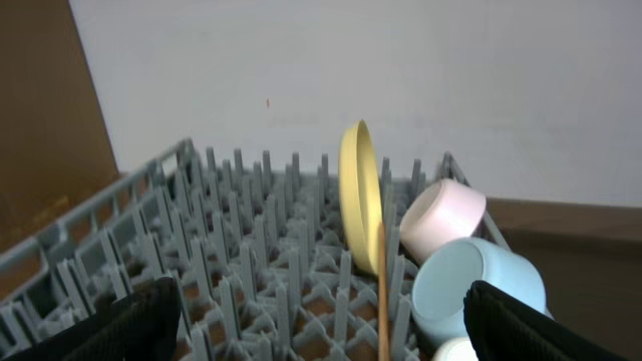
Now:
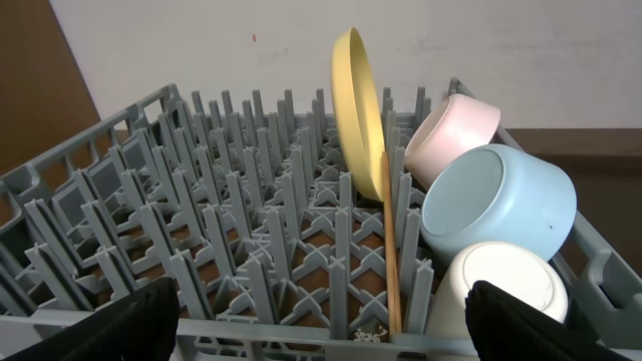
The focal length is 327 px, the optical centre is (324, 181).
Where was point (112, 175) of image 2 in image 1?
[129, 227]
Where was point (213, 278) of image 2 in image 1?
[219, 341]
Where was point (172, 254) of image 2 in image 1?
[184, 316]
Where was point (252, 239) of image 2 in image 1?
[256, 302]
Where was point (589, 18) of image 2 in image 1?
[566, 109]
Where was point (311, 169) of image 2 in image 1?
[314, 234]
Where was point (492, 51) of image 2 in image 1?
[482, 130]
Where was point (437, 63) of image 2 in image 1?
[433, 137]
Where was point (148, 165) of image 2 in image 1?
[162, 219]
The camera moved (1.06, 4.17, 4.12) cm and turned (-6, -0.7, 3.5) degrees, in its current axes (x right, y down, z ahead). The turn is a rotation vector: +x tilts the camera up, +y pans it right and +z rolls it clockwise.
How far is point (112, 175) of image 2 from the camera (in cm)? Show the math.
In image 1: (129, 227)
Lens distortion: small
Corrected for the turn = (129, 227) rotated by (6, 0.7, -3.5) degrees = (139, 204)
Parallax in y = 204 - 175 = 29 px
Pixels from centre = 204 - 181 = 23 px
Depth = (focal length · move down - pixels from centre · move ahead) / parallax = (327 · 4.17 - 23 · 4.12) / 29 = (1363.59 - 94.76) / 29 = 1268.83 / 29 = 43.8 cm
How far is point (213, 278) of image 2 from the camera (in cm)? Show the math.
In image 1: (219, 341)
Lens distortion: small
Corrected for the turn = (219, 341) rotated by (6, 0.7, -3.5) degrees = (236, 306)
Parallax in y = 306 - 278 = 28 px
Pixels from centre = 306 - 181 = 125 px
Depth = (focal length · move down - pixels from centre · move ahead) / parallax = (327 · 4.17 - 125 · 4.12) / 28 = (1363.59 - 515) / 28 = 848.59 / 28 = 30.3 cm
